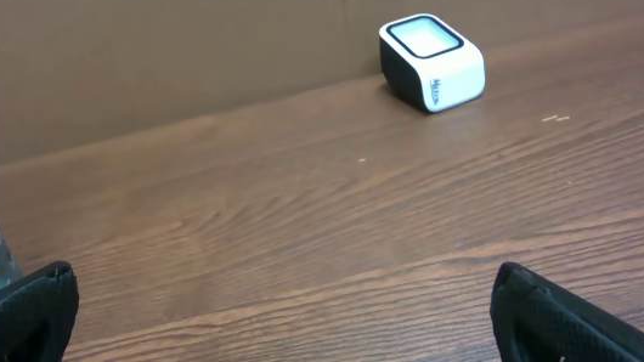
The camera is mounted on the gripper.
Query: depth from camera for the white barcode scanner at (x=431, y=62)
I need it in inches. Round it. Use a full sentence.
Result: The range from the camera to the white barcode scanner at (x=431, y=62) is 18 inches.
Query: For alignment with the white barcode scanner at (x=431, y=62), what lateral step should the arm take? I need it in inches. Round it. Use a full sentence.
Result: Compared with the fingertips, the white barcode scanner at (x=431, y=62) sits off to the side by 7 inches right.
